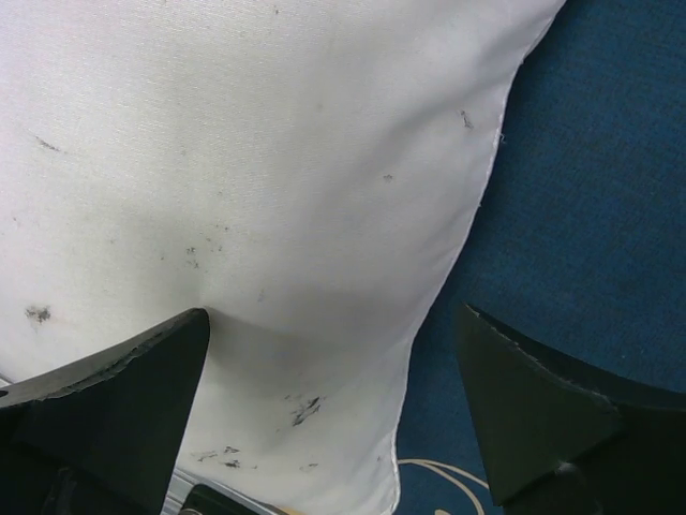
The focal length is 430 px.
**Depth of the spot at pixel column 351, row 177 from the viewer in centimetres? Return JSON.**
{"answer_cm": 13.4}

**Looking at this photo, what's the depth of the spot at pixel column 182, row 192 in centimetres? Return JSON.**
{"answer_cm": 13.6}

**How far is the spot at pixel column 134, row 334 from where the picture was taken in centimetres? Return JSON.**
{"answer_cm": 15.6}

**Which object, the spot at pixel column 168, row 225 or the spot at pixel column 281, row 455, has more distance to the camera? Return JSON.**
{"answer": "spot at pixel column 281, row 455"}

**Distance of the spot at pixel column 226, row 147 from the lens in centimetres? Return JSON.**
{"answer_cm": 13.0}

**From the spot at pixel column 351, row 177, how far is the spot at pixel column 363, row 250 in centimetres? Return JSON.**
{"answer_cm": 2.7}

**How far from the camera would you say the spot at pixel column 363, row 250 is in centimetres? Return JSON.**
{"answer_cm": 14.7}

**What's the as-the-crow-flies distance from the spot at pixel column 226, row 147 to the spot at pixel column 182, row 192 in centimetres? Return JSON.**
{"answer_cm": 2.1}

